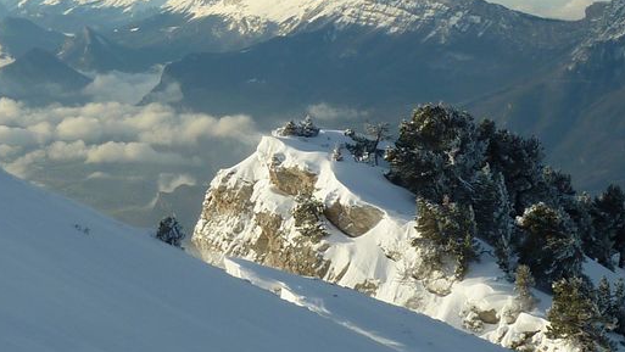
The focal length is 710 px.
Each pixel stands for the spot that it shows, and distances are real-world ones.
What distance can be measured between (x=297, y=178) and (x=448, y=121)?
640 inches

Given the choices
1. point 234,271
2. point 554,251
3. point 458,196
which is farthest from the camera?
point 458,196

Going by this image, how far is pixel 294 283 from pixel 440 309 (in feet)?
63.1

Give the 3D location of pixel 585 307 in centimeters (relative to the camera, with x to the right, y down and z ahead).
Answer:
(1133, 549, 3235)

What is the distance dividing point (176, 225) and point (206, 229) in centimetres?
4968

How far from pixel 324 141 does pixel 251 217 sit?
33.7 feet

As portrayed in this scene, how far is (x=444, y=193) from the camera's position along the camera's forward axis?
51.5m

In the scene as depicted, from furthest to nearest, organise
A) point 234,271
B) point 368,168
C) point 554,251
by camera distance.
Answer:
point 368,168 → point 554,251 → point 234,271

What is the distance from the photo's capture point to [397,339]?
1964 centimetres

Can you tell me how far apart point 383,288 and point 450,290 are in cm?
593

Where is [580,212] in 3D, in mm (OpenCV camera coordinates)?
(20632, 2739, 59362)

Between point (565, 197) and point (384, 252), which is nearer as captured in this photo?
point (384, 252)

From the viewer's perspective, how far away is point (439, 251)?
46.2 meters

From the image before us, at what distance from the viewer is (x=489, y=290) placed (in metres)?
41.6

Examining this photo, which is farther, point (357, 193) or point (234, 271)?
point (357, 193)

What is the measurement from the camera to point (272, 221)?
213 ft

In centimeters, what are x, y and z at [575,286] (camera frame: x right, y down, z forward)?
(1150, 486, 3392)

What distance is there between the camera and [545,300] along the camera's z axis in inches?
1584

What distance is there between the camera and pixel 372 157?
65.6 metres

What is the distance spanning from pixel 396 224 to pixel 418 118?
810cm

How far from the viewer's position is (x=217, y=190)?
77.8m

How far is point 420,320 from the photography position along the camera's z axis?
907 inches

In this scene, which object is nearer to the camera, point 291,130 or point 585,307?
point 585,307
